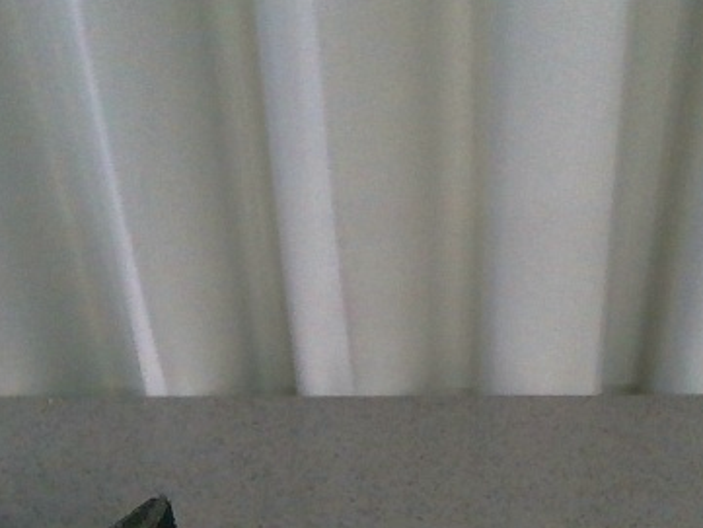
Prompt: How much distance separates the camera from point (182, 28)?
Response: 0.560 m.

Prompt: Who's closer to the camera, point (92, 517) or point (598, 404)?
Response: Point (92, 517).

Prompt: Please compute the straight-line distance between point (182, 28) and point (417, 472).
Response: 0.347 m.

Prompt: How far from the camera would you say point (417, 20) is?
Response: 0.541 m.

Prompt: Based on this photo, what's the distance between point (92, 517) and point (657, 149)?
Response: 0.483 m.

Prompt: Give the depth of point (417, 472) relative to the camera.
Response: 0.537 m.

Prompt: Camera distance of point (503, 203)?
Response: 0.581 m.

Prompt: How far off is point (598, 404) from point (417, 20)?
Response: 0.320 m.

